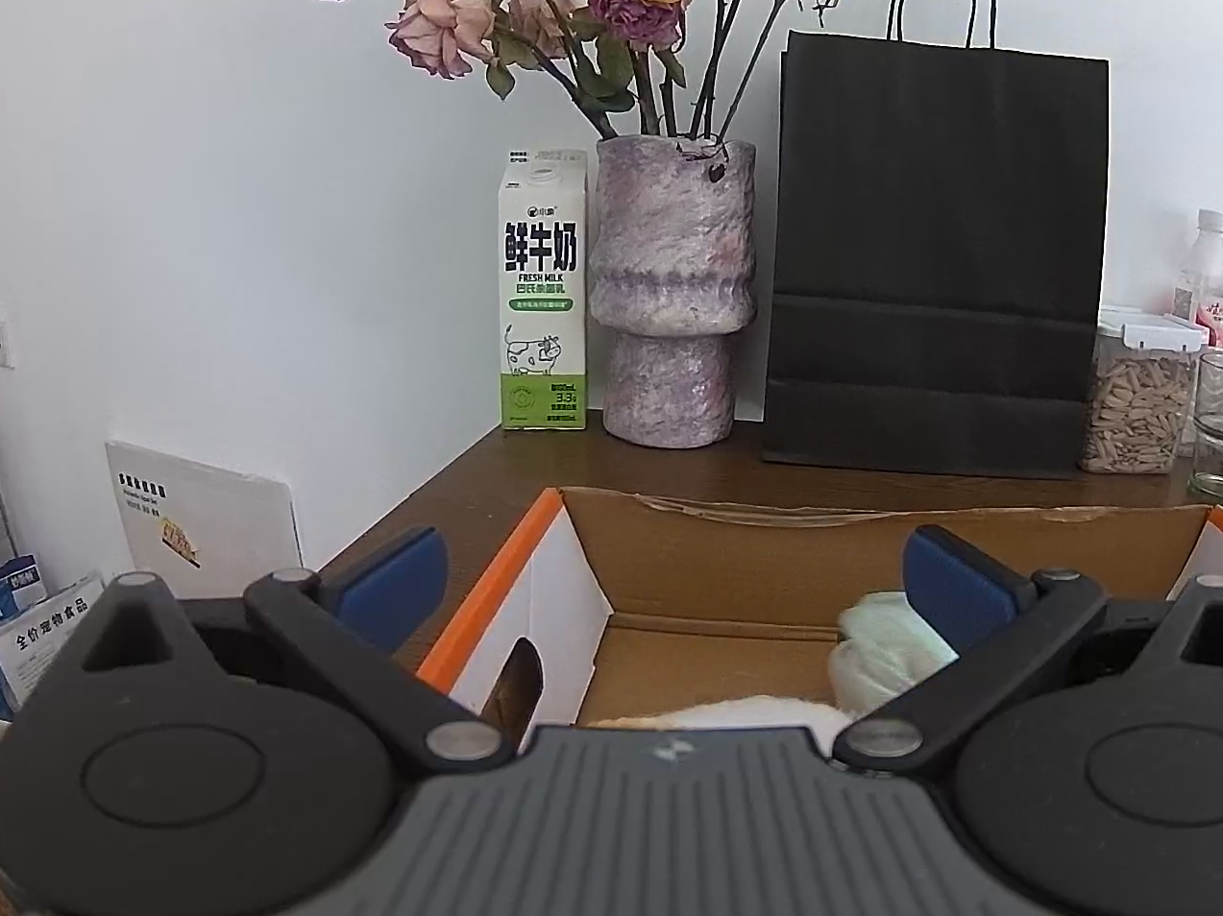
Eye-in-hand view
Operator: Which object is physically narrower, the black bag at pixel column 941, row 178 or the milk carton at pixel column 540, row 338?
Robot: milk carton
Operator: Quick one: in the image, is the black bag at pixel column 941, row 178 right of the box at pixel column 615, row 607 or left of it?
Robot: right
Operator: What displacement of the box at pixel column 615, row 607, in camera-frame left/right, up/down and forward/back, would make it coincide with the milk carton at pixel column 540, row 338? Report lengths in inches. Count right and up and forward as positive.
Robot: (-3.3, +5.3, +10.5)
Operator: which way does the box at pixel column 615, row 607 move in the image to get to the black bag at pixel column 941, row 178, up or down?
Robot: up
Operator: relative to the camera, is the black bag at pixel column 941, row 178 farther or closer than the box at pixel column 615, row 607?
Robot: farther
